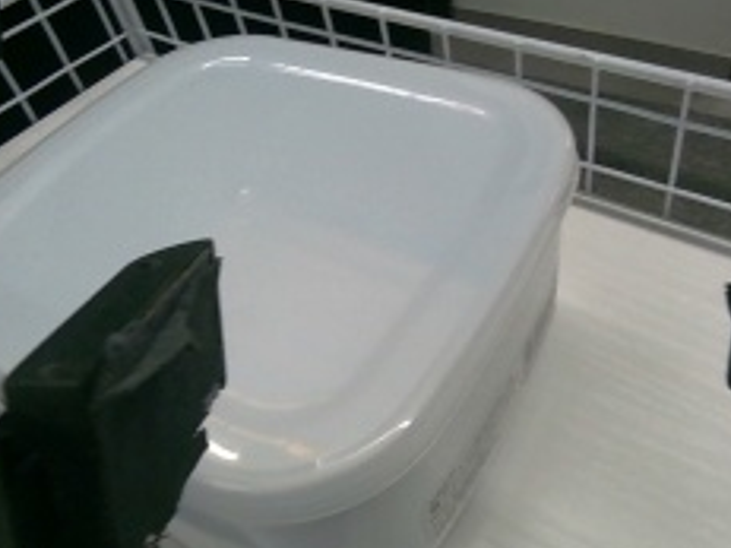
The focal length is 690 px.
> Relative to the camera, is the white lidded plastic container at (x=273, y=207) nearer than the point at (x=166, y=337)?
no
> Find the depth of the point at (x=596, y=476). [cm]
15.9 centimetres
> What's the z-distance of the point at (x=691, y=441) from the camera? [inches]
6.3 inches
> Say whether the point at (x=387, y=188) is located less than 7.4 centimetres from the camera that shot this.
no
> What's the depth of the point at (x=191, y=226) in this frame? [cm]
15.7 centimetres
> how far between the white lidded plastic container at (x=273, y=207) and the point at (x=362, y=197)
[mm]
20 millimetres
